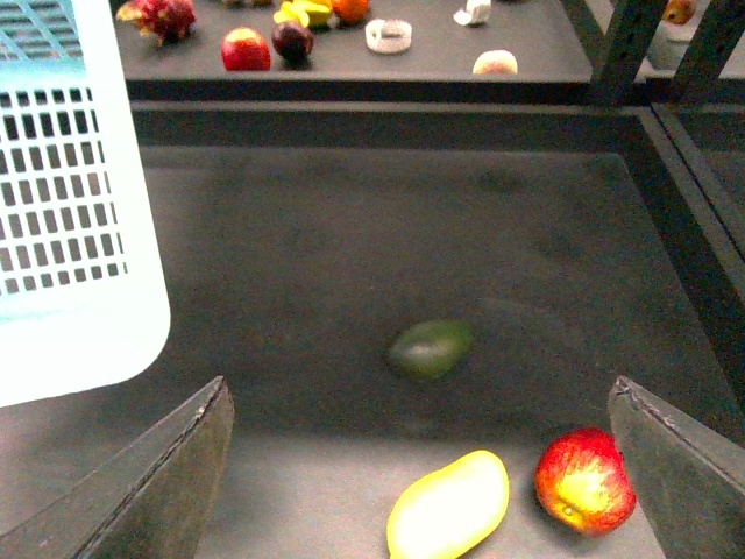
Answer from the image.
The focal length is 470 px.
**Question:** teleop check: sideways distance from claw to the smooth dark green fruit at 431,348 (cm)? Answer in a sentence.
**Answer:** The horizontal offset in the image from the tool tip to the smooth dark green fruit at 431,348 is 4.8 centimeters to the right.

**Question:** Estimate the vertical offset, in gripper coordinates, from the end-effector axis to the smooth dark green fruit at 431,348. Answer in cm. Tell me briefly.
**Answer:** Go 21.3 centimeters down.

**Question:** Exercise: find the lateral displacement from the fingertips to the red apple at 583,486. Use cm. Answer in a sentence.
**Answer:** The off-center distance of the red apple at 583,486 from the gripper centerline is 15.0 centimeters to the right.

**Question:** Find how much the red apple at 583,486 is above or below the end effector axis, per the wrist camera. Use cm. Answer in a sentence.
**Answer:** In the wrist view, the vertical jog that puts the tool tip in line with the red apple at 583,486 is 23.5 centimeters down.

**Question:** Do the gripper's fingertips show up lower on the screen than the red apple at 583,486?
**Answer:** No.

